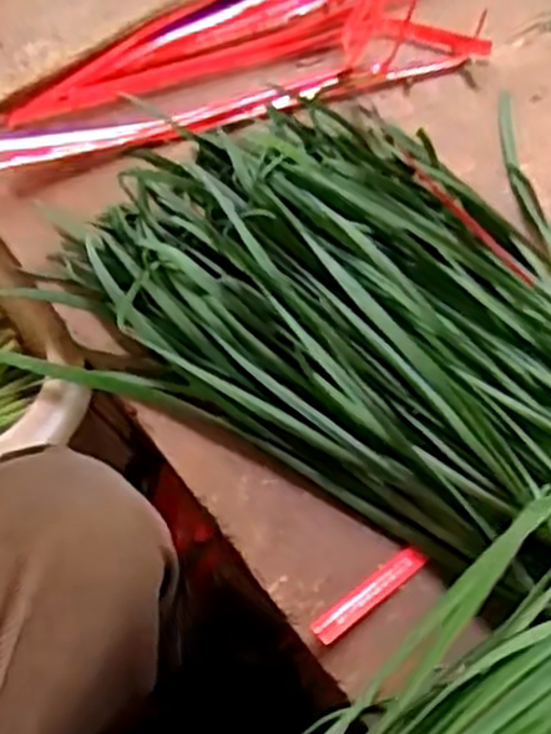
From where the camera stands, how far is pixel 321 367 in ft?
1.55

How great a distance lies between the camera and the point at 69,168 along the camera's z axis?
0.59 m

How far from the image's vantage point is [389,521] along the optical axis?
0.44 metres

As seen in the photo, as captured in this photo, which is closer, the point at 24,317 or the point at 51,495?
the point at 51,495

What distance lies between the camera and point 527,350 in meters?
0.46

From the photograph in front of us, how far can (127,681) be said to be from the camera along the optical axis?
387 millimetres

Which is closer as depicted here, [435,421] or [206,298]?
[435,421]

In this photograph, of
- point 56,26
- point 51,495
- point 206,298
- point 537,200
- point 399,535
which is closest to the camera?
point 51,495

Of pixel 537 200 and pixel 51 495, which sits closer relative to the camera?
pixel 51 495

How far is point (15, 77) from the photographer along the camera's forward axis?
0.63m

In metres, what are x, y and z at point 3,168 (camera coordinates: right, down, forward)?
(-0.169, -0.121, 0.585)

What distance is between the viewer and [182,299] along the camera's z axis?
50.8 cm

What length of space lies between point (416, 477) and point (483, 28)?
1.233 ft

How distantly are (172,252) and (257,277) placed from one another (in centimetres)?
5.2

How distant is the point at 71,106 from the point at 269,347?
25.4 centimetres

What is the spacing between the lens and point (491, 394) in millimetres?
446

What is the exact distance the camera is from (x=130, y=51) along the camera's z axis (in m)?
0.65

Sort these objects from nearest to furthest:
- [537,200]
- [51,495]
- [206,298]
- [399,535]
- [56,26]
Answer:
[51,495]
[399,535]
[206,298]
[537,200]
[56,26]

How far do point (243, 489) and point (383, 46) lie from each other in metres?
0.37

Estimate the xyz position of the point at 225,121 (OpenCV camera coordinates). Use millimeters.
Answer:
(-32, -161, 618)

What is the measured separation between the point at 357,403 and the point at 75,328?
0.564 feet

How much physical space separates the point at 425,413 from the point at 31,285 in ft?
0.80

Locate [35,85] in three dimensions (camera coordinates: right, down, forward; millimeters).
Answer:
(-158, -184, 625)
